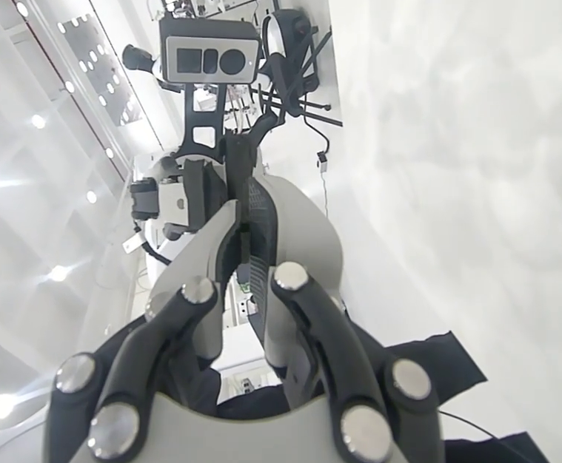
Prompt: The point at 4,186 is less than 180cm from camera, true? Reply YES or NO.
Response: NO

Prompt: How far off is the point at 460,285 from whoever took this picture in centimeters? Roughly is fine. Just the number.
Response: 25

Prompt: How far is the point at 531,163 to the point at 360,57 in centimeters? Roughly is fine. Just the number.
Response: 18

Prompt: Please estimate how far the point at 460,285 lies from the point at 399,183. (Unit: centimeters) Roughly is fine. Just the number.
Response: 9

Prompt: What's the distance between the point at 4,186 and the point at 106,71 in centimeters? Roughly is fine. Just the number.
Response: 322

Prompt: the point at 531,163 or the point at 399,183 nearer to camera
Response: point at 531,163

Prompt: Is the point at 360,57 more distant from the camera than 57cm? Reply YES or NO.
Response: NO

